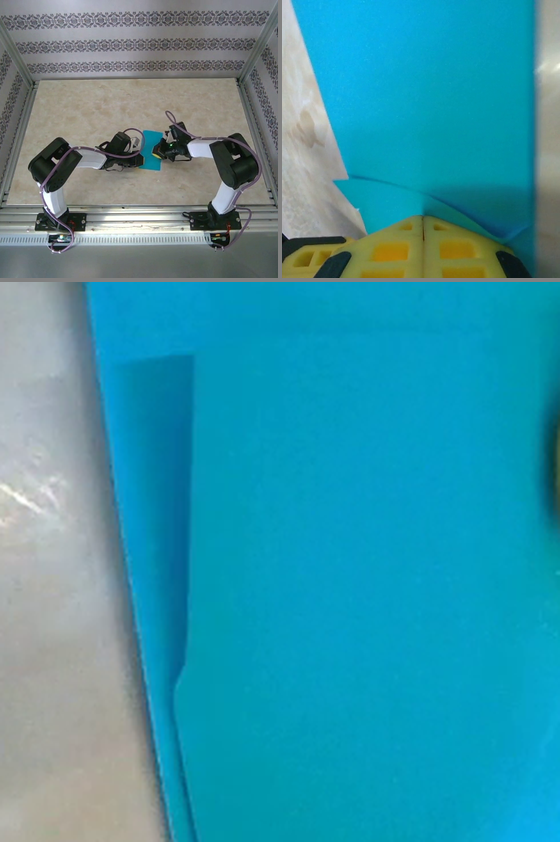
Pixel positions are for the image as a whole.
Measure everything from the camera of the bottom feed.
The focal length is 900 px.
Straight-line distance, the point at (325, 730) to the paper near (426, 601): 1.8 cm.
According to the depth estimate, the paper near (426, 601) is 9.4 cm from the camera.
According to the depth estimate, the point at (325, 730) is 8.7 cm from the camera.
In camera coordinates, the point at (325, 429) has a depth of 8.7 cm.
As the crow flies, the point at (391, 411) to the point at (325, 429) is 0.9 cm.
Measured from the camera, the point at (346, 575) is 8.8 cm away.
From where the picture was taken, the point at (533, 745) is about 10.4 cm away.
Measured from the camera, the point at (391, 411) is 9.1 cm away.
